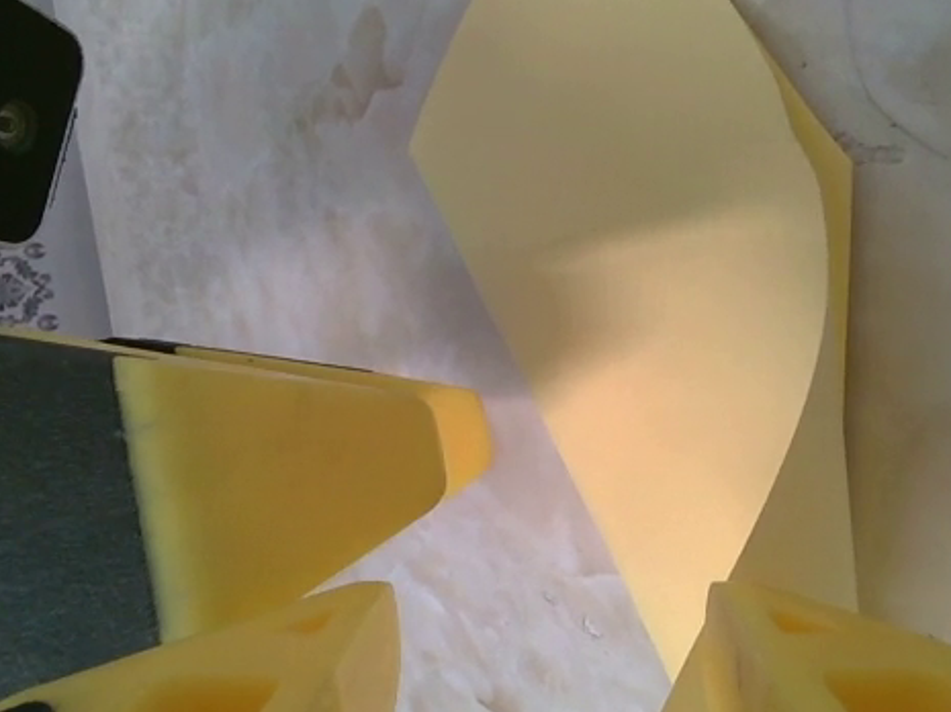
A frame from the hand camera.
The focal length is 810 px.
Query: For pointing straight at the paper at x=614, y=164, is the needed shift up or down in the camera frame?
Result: Move the hand up.
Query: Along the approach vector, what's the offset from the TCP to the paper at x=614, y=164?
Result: It's 88 millimeters.
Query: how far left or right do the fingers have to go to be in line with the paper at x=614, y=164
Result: 13 millimeters to the right, more or less.
